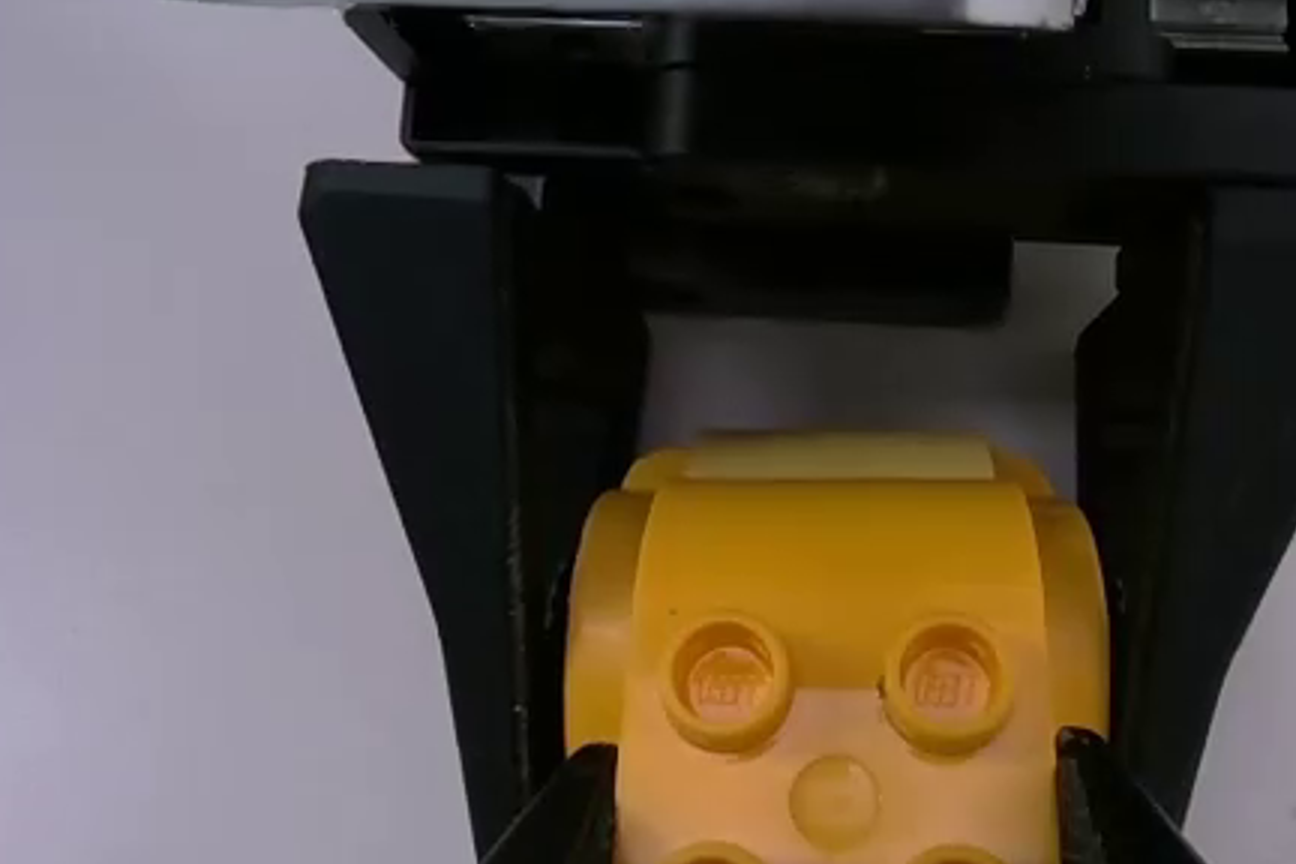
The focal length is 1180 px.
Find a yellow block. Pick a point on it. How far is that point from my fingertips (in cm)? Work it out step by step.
Where the fingertips would meet: at (834, 808), depth ≈ 9.5 cm
Yellow block: at (838, 640), depth ≈ 9.1 cm
Forward = object depth - fingertip depth = 9.1 - 9.5 = -0.4 cm
Right of the fingertips ≈ 0.0 cm
Down from the fingertips ≈ -1.5 cm
Total distance = sqrt(forward^2 + right^2 + down^2) = sqrt((-0.4)^2 + 0.0^2 + (-1.5)^2) = 1.6 cm
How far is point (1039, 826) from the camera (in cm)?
8.6
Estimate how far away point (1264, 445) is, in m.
0.101
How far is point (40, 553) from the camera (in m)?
0.156
